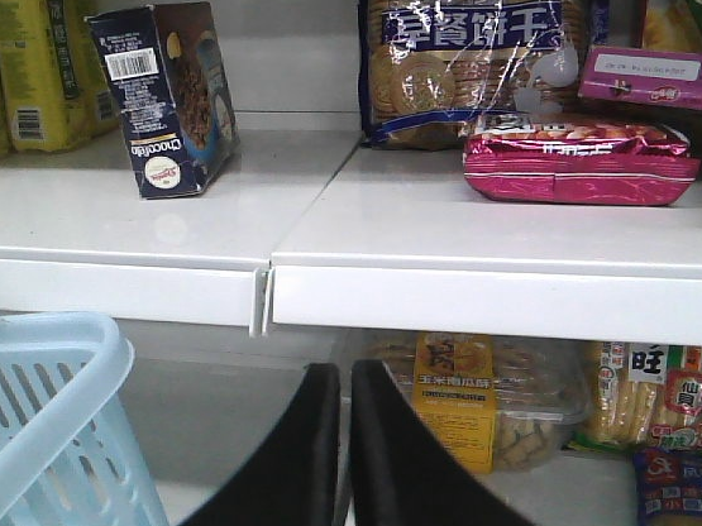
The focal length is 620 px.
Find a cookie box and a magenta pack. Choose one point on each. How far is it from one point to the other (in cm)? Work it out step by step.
Cookie box: at (160, 51), depth ~ 39.0 cm
Magenta pack: at (691, 81), depth ~ 37.8 cm
Difference in the image plane ~ 32.3 cm
Depth difference = 39.0 - 37.8 = 1.2 cm
Total distance = sqrt(difference in the image plane**2 + depth difference**2) = sqrt(32.3**2 + 1.2**2) = 32.3 cm
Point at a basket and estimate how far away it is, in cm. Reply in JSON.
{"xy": [67, 458], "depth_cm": 27.8}
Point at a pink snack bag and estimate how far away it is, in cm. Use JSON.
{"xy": [573, 158], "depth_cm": 34.8}
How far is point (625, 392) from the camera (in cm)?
59.3
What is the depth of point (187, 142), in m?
0.42
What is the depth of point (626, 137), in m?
0.34
